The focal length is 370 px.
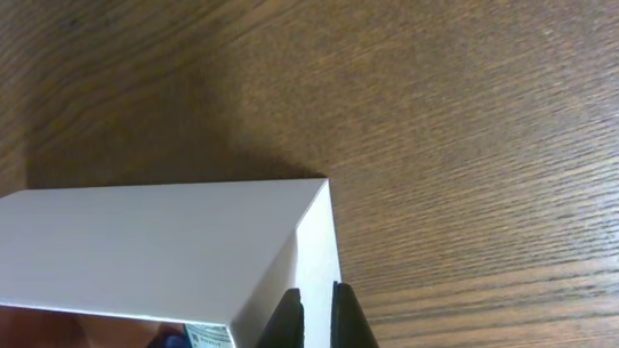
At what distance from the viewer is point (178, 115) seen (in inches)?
6.82

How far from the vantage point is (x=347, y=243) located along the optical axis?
0.567 feet

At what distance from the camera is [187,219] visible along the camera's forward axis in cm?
13.8

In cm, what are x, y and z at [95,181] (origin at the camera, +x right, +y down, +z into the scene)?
(-11.9, 0.4, 20.3)

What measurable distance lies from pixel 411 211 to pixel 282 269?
0.074 metres

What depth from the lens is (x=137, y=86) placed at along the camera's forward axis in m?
0.173

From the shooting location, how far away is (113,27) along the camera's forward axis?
16.6 centimetres

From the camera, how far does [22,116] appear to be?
200 millimetres

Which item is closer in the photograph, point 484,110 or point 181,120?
point 484,110

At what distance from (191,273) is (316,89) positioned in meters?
0.087

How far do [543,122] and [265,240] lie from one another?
0.350 feet

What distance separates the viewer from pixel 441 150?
0.147 m

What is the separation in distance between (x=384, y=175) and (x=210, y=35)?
0.094 meters

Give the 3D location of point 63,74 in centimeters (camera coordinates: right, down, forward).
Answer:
(-12.4, -5.0, 18.3)

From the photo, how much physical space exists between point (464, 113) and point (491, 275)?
72mm

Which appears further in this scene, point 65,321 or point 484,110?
point 65,321

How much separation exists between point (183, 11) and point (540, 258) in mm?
180

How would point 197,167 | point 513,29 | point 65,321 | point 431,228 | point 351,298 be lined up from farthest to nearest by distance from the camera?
point 65,321 > point 197,167 > point 431,228 > point 513,29 > point 351,298

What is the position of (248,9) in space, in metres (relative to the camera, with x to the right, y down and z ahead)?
(-0.024, -0.066, 0.147)

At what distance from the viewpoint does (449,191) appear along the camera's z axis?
5.97 inches

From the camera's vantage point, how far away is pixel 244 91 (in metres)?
0.160

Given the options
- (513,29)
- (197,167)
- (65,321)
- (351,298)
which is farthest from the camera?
(65,321)
